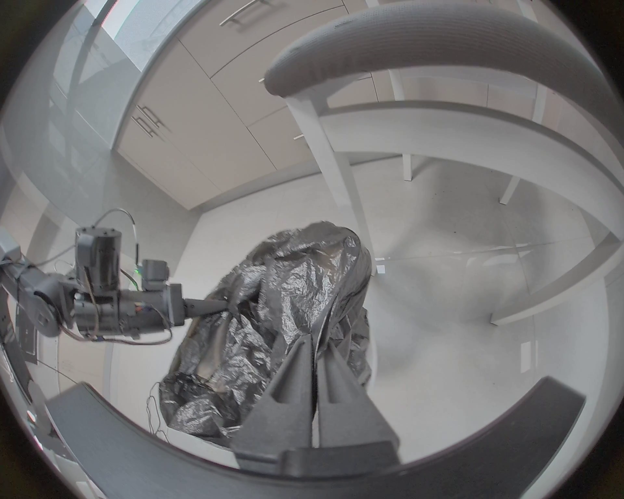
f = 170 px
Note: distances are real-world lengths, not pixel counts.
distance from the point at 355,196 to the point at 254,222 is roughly twenty-five inches
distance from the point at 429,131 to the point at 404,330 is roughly fifteen inches
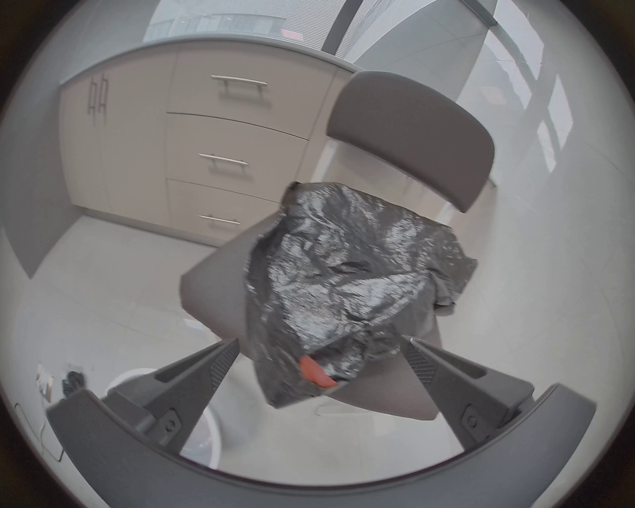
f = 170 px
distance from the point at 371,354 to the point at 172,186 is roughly twenty-nine inches
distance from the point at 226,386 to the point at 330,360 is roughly twenty inches
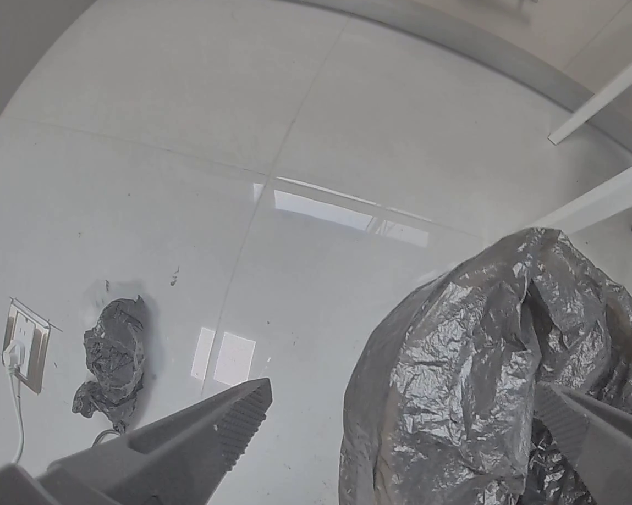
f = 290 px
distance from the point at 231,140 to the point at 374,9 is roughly seventeen inches
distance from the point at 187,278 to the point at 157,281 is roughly two inches
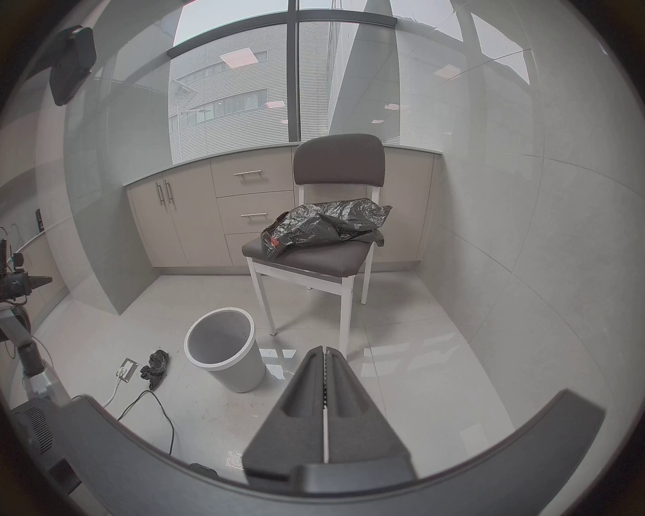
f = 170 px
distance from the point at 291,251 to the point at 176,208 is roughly thirty-eight inches
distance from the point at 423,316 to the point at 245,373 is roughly thirty-three inches
